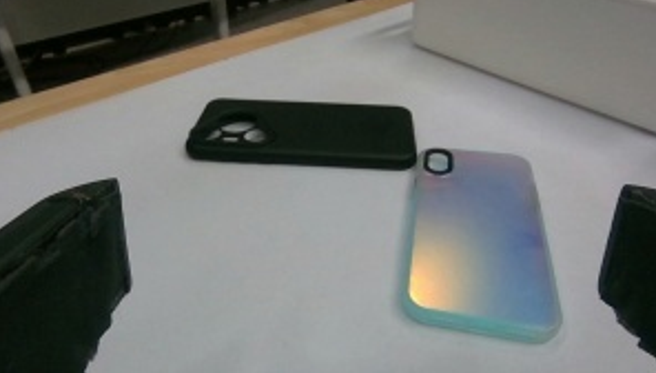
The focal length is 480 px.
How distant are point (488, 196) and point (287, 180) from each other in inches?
5.07

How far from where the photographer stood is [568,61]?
0.391 metres

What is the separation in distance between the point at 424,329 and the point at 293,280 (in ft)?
0.232

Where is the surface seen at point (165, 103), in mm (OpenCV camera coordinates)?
(-138, -70, 405)

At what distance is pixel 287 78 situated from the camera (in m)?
0.444

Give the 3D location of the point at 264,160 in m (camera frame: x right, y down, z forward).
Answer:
(-0.044, -0.018, 0.335)

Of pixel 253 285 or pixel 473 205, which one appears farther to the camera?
pixel 473 205

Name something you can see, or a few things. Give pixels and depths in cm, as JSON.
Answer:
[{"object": "long white bin", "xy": [590, 23], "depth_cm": 36.5}]

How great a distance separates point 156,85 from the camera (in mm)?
430

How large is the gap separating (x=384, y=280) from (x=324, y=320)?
4.1 centimetres

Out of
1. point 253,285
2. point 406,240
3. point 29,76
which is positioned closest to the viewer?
point 253,285

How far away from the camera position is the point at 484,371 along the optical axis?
214 millimetres

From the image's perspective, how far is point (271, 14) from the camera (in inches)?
95.11

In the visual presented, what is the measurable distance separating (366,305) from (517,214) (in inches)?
4.30

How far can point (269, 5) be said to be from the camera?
2.513 m

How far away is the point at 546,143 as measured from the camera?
363 millimetres

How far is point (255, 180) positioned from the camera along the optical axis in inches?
12.68

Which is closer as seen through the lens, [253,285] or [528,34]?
[253,285]
